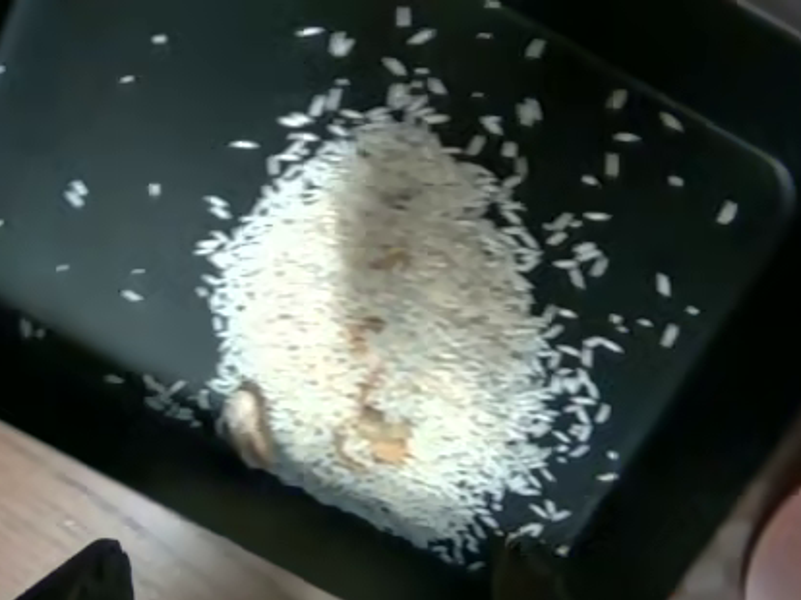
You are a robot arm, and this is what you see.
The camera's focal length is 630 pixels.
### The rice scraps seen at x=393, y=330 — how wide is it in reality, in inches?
Approximately 4.2 in.

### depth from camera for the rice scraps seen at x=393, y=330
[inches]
Maybe 8.0 in.

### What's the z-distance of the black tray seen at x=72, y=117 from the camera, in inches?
The black tray seen at x=72, y=117 sits about 8.0 in away.

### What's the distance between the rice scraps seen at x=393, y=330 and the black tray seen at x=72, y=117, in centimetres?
Close to 12.5 cm.

